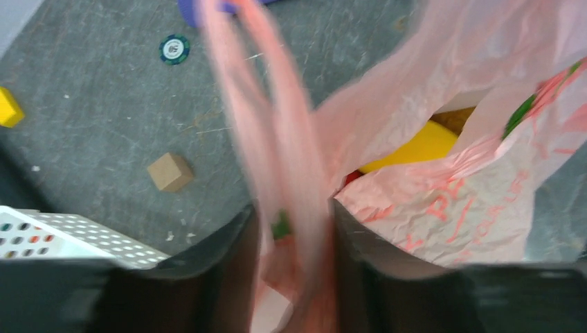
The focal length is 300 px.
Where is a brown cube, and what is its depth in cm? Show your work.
Location: (169, 171)
Opposite edges: (155, 184), (185, 161)
Size in the image = sqrt((185 - 155)^2 + (184 - 161)^2) = 38 px
Real size ≈ 3.9 cm
Depth = focal length * real size / size in the image = 300 * 3.9 / 38 = 30.8 cm
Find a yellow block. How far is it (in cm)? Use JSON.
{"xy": [11, 112], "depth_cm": 37.4}
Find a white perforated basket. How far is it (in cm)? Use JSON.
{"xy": [61, 234], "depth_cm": 26.2}
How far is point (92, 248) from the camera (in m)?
0.26
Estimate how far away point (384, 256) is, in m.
0.08
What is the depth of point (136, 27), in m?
0.38
